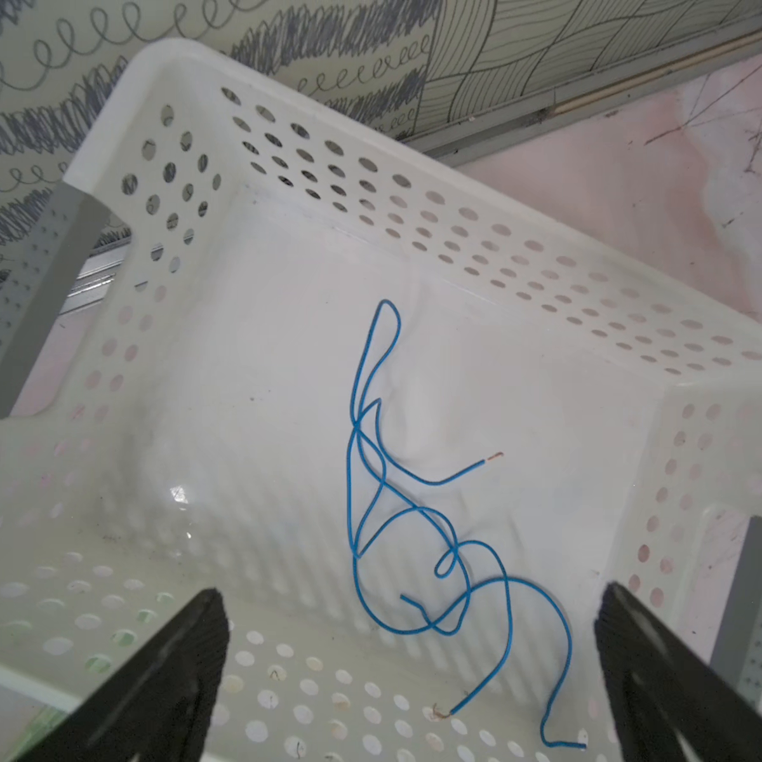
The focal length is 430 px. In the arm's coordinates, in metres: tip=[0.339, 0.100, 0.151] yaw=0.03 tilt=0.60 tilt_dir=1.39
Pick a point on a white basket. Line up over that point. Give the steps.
White basket: at (469, 232)
Going straight down, the gripper lands at: (377, 503)
Offset right in the picture ≈ 0.038 m
Offset up in the picture ≈ 0.117 m
Picture right, in the arm's axes = (cos(yaw), sin(yaw)) = (cos(0.03), sin(0.03)) = (1.000, 0.030)
Picture up, in the arm's axes = (-sin(yaw), cos(yaw)) = (-0.030, 1.000)
Move = offset right × picture right + offset up × picture up = 0.038 × (1.000, 0.030) + 0.117 × (-0.030, 1.000) = (0.034, 0.118) m
Target = tip + move = (0.339, 0.100) + (0.034, 0.118) = (0.373, 0.218) m
Distance to move = √(0.034² + 0.118²) = 0.123 m
Lined up already (within 0.02 m)? 0.123 ≥ 0.02, so no
